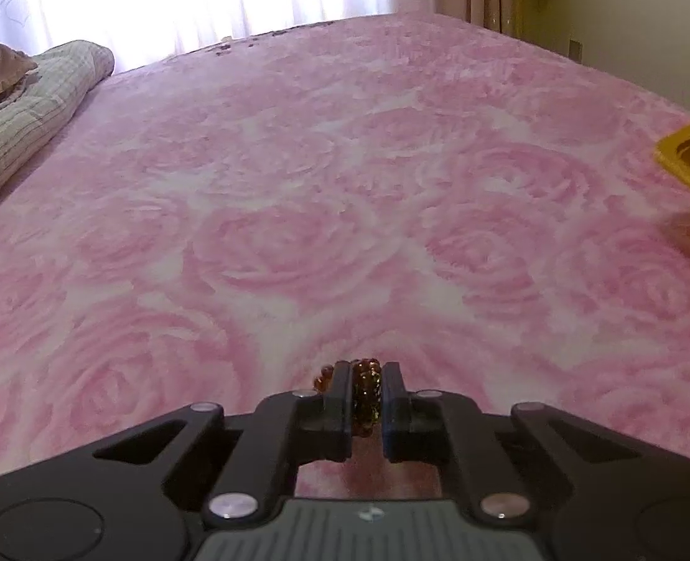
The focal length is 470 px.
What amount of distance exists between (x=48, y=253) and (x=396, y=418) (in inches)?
12.90

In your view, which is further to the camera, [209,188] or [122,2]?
[122,2]

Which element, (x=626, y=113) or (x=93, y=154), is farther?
(x=93, y=154)

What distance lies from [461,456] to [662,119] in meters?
0.45

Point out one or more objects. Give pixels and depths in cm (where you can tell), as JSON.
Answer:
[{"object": "pink rose bedspread", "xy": [282, 213], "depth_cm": 31.2}, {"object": "amber bead bracelet", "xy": [364, 387]}]

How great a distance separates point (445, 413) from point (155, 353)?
0.16 metres

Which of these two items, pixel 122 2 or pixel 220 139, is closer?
pixel 220 139

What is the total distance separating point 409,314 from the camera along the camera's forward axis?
0.701ft

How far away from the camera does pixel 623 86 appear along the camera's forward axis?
451 mm

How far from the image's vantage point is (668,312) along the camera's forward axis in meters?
0.18

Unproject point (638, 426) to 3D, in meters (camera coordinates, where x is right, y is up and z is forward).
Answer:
(0.110, -0.057, 0.144)

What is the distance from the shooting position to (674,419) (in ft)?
0.46

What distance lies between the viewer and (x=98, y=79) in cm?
93.8

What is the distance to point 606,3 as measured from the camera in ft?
4.20

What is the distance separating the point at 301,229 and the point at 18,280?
22.1cm

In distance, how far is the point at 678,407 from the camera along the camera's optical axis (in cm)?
14.4

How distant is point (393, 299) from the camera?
22.4cm

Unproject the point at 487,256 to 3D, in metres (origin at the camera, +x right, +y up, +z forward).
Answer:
(0.077, 0.012, 0.242)
